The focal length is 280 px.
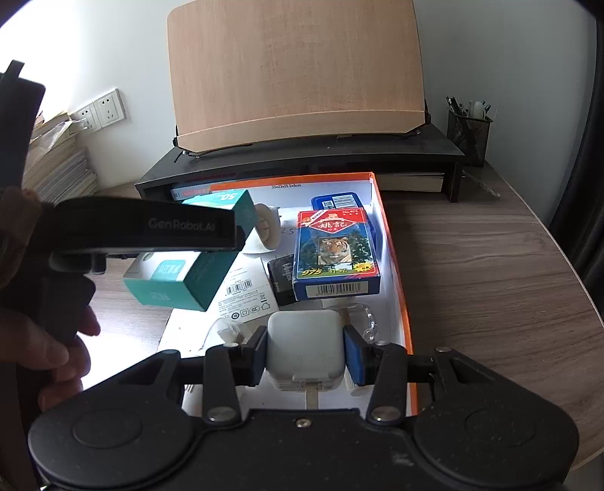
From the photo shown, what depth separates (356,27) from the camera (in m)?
0.291

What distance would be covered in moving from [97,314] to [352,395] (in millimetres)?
325

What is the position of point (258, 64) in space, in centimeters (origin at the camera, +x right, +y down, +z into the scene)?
(-6.7, -29.5, 33.5)

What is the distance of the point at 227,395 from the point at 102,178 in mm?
815

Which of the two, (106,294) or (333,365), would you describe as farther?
(106,294)

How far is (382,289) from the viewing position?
0.260 meters

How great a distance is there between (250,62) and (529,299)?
478 millimetres

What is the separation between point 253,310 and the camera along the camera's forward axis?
0.777ft

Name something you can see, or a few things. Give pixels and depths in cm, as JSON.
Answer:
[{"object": "white roll", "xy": [266, 229], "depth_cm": 29.6}, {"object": "white charger", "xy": [306, 346], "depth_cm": 12.6}, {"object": "orange wall", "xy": [396, 264], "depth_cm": 22.5}]

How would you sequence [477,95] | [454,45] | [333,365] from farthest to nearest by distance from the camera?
[477,95] → [454,45] → [333,365]

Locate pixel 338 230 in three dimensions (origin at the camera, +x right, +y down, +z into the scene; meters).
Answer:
(0.028, -0.027, 0.222)

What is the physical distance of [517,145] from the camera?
0.464 metres

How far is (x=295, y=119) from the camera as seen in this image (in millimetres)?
363

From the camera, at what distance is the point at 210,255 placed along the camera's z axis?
176 millimetres

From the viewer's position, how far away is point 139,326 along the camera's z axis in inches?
10.77

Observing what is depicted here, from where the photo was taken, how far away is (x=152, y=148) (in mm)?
554

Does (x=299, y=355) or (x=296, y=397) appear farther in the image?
(x=296, y=397)

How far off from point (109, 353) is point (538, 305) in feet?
1.548
